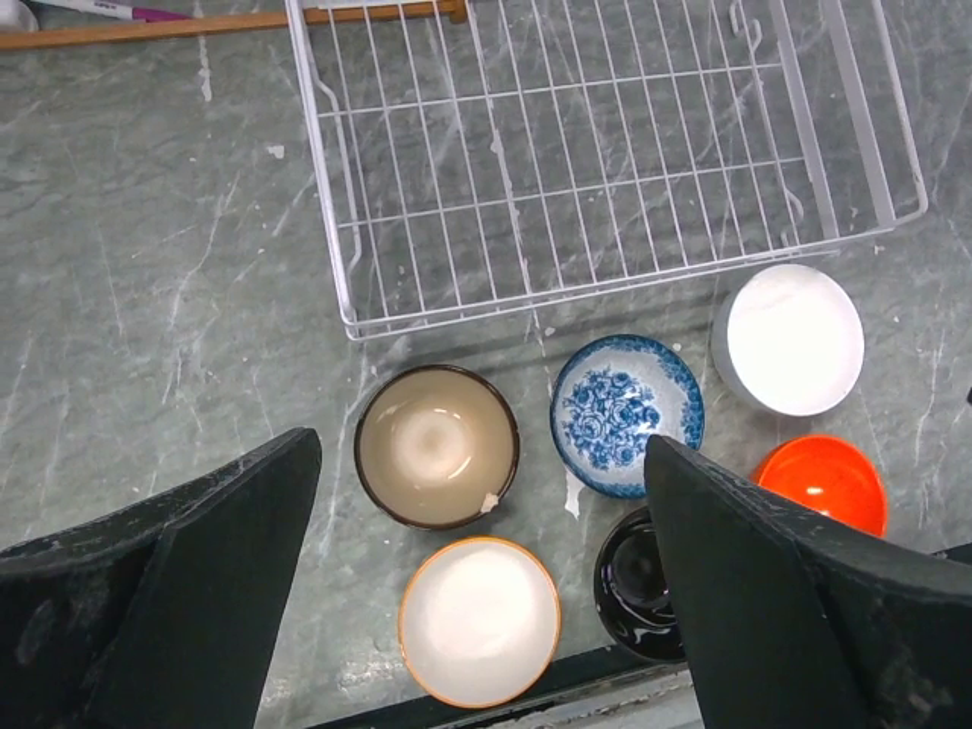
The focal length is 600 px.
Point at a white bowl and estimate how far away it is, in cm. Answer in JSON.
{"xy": [787, 334], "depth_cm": 49.5}
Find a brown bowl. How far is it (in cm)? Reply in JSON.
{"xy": [436, 436], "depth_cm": 45.4}
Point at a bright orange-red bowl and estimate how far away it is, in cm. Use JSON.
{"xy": [817, 471], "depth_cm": 47.2}
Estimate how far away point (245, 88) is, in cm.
46.8
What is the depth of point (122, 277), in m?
0.437
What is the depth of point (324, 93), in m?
0.479
